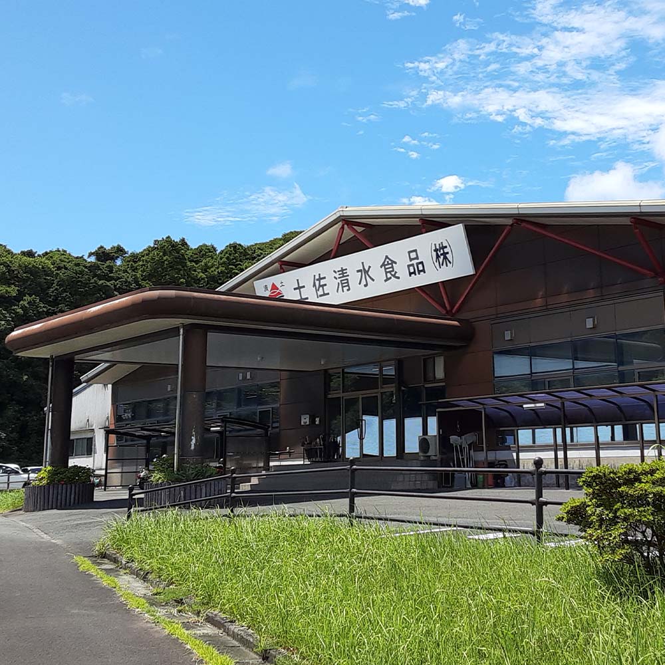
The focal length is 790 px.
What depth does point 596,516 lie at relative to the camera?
6.41m

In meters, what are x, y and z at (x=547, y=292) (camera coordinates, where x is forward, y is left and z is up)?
(22.42, -6.07, 1.14)

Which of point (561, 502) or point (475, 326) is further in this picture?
point (475, 326)

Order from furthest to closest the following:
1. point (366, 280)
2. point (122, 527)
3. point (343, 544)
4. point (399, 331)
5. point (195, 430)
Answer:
point (366, 280), point (399, 331), point (195, 430), point (122, 527), point (343, 544)

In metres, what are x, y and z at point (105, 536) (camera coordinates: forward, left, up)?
(12.81, 3.66, -3.29)

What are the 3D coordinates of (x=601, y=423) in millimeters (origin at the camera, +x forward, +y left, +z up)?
(21156, -7164, -2418)

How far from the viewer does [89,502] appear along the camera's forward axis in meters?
22.4

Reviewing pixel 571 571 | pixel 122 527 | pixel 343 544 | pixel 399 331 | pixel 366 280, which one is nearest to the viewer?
pixel 571 571

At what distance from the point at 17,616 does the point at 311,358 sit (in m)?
18.6

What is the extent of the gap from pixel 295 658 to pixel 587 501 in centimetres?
272

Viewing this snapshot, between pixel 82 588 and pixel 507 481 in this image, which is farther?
pixel 507 481

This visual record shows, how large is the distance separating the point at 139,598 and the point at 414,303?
18772 mm

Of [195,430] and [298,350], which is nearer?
[195,430]

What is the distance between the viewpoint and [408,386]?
26391 mm

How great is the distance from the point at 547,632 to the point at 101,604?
5.09 metres

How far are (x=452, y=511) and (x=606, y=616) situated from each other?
9.31 meters

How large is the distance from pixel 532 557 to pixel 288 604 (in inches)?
89.1

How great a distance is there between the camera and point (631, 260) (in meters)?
20.4

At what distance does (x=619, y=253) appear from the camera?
2064 cm

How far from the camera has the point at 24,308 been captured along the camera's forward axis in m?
55.6

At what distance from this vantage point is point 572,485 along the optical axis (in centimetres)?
2078

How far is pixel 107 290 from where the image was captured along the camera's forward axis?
60.7 meters

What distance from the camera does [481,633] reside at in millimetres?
5422
